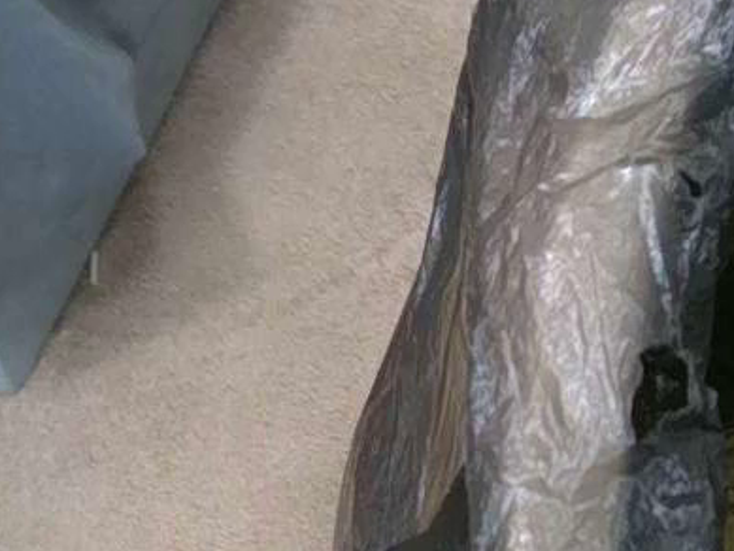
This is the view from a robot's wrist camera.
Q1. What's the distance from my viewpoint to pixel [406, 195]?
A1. ~70.1 cm

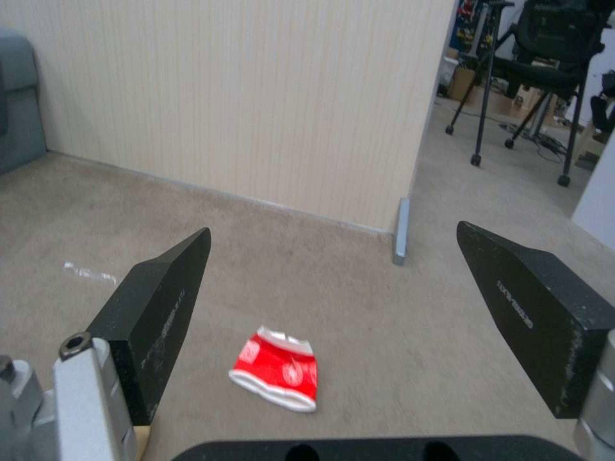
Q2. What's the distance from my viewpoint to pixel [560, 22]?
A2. ~164.0 cm

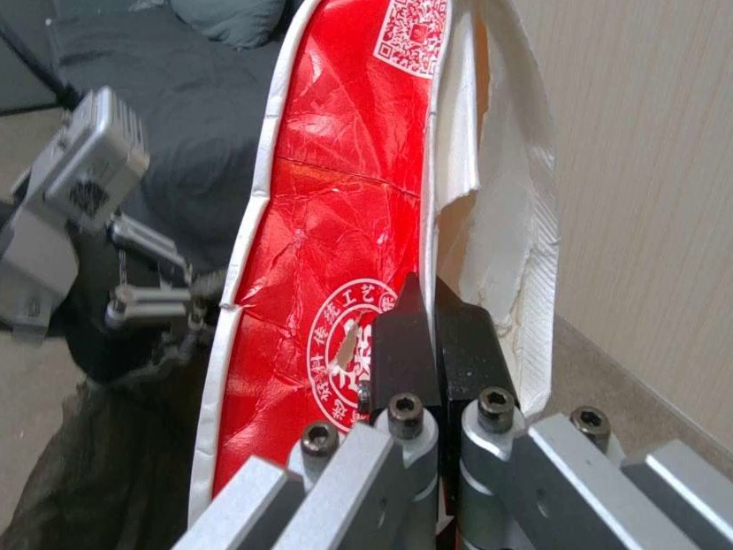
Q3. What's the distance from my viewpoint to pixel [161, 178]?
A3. ~73.7 cm

